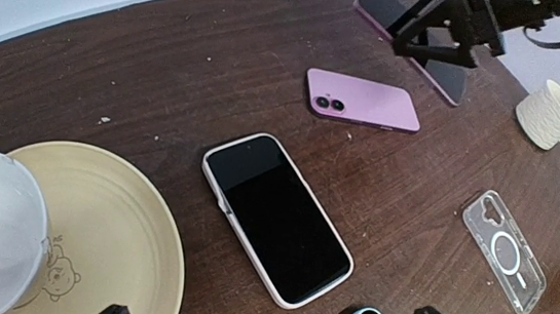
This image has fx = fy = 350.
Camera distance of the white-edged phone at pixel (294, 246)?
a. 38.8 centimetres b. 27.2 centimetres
b
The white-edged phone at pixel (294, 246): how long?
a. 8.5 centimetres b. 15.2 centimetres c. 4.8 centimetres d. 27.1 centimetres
b
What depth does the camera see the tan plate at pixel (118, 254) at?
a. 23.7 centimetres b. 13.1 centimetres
a
